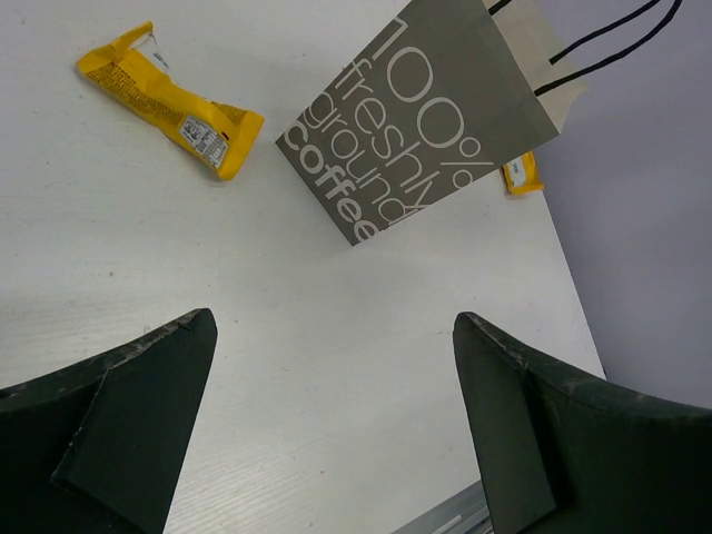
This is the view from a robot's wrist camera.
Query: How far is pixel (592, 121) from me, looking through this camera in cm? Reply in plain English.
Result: 71.9 centimeters or so.
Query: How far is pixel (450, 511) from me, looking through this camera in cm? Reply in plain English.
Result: 41.6 centimeters or so.
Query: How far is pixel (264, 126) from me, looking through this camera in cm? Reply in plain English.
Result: 41.9 centimeters or so.
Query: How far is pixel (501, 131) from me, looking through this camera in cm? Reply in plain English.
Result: 29.4 centimeters or so.
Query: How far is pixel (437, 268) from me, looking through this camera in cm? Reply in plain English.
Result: 51.1 centimeters or so.
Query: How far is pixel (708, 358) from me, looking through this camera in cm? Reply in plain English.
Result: 62.5 centimeters or so.
